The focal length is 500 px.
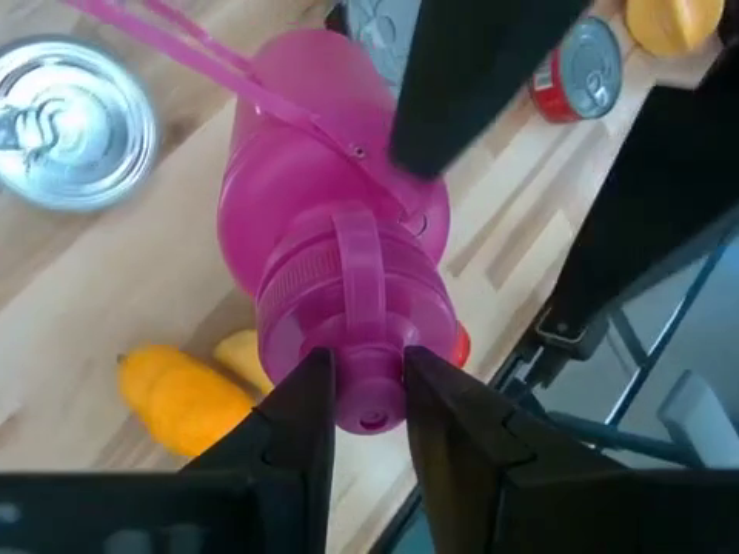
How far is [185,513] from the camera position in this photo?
3.4 cm

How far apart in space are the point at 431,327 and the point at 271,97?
0.251 ft

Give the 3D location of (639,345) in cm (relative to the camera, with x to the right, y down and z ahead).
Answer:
(108.1, 27.6, 208.9)

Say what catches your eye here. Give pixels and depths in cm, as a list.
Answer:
- pink bottle (331,245): 11.1 cm

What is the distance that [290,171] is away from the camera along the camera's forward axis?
0.434ft

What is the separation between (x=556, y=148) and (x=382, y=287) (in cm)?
43.0

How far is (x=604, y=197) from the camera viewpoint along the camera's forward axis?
0.137m

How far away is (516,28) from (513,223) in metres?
0.399

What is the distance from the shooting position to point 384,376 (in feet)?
0.330

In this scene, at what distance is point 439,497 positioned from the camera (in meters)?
0.080

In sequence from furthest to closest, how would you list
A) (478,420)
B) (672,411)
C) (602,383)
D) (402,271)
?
(602,383), (672,411), (402,271), (478,420)

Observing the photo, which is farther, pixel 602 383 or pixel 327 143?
pixel 602 383

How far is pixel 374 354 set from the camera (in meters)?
0.102

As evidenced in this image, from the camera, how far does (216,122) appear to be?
1.015 ft

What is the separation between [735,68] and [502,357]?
357 mm

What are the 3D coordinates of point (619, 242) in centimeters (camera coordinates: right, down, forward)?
(6.1, -0.9, 12.8)

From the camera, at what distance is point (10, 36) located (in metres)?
0.247

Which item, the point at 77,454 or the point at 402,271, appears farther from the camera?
the point at 77,454
